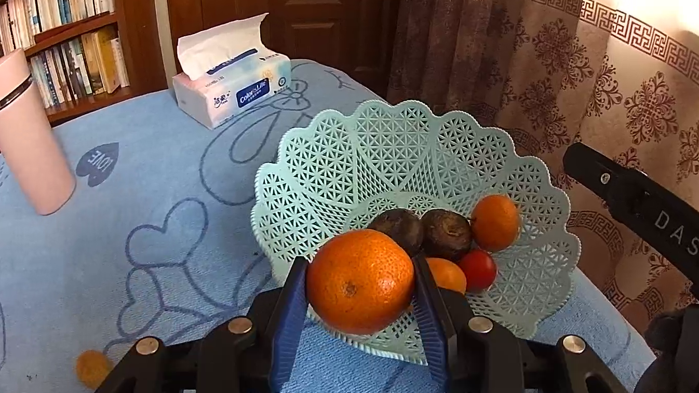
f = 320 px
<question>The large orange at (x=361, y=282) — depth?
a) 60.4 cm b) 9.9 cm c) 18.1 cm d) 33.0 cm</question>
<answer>b) 9.9 cm</answer>
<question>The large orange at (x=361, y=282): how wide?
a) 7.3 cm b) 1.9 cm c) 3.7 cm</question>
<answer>c) 3.7 cm</answer>
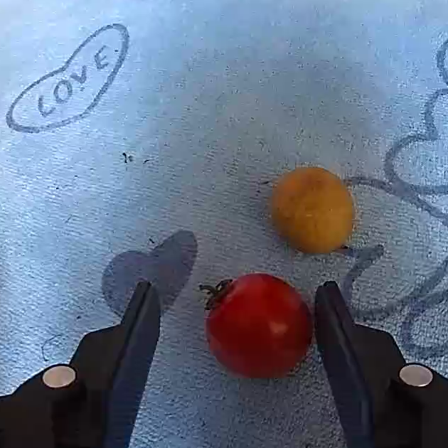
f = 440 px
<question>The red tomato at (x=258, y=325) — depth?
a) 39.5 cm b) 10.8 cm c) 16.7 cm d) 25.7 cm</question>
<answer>b) 10.8 cm</answer>
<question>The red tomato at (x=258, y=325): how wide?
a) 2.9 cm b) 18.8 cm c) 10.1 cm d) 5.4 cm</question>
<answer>a) 2.9 cm</answer>
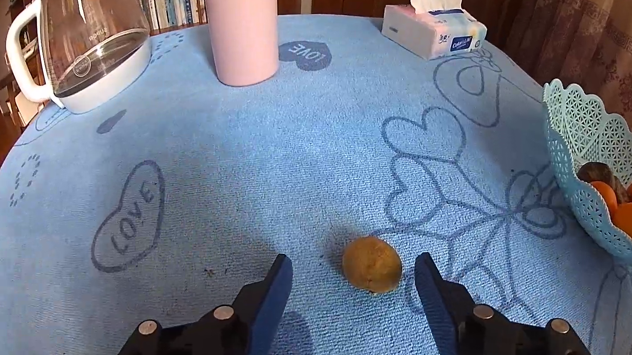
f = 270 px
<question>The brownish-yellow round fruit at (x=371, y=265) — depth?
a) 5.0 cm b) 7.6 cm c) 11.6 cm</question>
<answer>c) 11.6 cm</answer>
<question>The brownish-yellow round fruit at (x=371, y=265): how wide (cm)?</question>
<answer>2.7 cm</answer>
